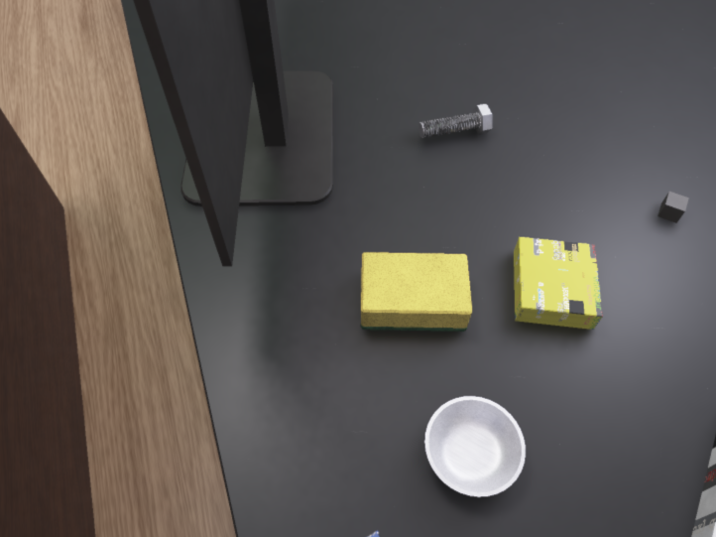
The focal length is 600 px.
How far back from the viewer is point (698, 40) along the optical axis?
0.839 meters

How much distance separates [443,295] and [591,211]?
22.6 centimetres

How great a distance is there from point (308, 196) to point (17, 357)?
694 millimetres

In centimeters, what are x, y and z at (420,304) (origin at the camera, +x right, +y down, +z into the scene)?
(5.9, 3.3, 56.0)

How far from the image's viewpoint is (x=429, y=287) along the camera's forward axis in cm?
57.0

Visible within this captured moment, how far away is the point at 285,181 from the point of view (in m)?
0.679

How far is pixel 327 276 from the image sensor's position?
2.039 feet

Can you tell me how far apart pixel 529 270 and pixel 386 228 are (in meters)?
0.158

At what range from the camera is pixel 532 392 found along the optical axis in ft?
1.814

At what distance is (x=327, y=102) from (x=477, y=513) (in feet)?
1.640

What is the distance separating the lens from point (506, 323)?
59.2 cm

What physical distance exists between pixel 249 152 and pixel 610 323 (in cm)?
43.6

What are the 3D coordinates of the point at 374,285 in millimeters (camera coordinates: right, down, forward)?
(16, 16, 572)

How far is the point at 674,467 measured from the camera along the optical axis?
0.516 meters

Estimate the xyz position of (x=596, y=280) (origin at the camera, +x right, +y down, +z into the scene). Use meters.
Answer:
(0.234, 0.012, 0.587)

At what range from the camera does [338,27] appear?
0.850 metres

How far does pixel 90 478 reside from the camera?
123.8 centimetres
